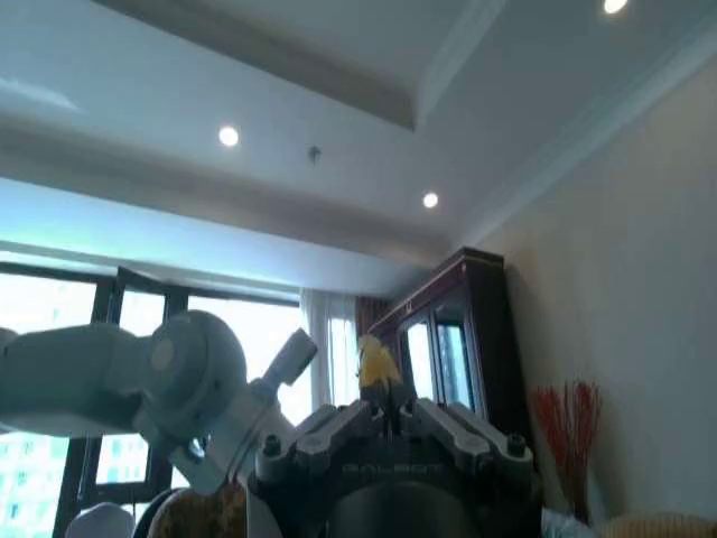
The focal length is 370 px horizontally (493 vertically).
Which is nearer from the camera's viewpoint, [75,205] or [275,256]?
[75,205]

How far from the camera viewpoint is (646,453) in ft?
6.16

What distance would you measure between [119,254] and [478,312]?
259.7 centimetres

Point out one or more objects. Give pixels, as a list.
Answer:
- yellow scrap [378,365]

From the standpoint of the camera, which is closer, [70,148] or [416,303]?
[70,148]

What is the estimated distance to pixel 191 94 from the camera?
1.91 meters

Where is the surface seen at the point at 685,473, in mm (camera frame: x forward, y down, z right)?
(1733, 709, 1536)

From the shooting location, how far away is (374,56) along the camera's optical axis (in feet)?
6.68

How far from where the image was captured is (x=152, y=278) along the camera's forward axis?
322.3cm

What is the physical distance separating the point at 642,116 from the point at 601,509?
5.559 ft

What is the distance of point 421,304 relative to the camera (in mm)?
3082

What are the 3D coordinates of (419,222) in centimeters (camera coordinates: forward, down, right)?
(327.3, -35.8, 50.4)

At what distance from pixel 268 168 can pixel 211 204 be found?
422 millimetres

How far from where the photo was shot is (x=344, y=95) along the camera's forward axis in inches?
82.16

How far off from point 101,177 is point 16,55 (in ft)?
1.86

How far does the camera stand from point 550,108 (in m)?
2.28

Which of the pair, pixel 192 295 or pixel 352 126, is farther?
pixel 192 295

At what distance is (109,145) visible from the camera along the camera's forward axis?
2100 millimetres
